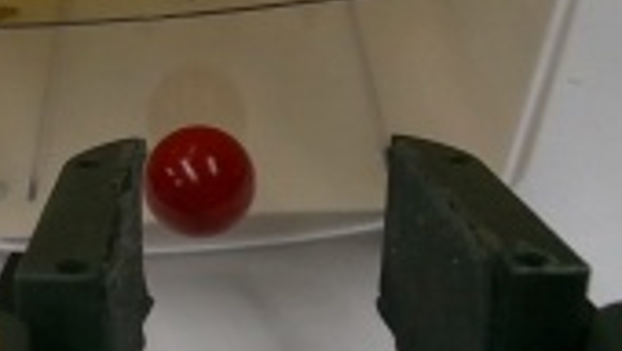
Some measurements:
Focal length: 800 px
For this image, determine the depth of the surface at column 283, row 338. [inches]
6.5
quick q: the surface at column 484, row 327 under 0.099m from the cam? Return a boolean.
True
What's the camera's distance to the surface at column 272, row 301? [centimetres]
17.1
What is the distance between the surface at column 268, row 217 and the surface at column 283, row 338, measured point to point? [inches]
1.1
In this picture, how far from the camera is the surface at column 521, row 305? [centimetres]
7.5
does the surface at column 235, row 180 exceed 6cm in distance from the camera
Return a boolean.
True
